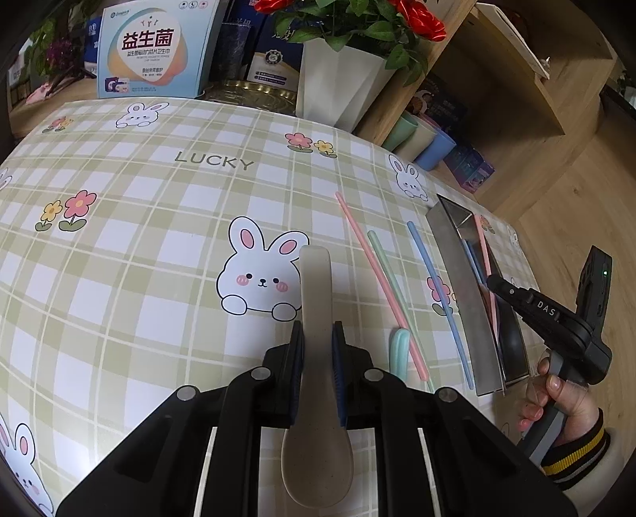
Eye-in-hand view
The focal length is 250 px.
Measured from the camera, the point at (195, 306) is 15.6 centimetres away.
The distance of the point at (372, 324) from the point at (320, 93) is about 36.4 centimetres.
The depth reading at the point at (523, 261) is 48.3 centimetres.
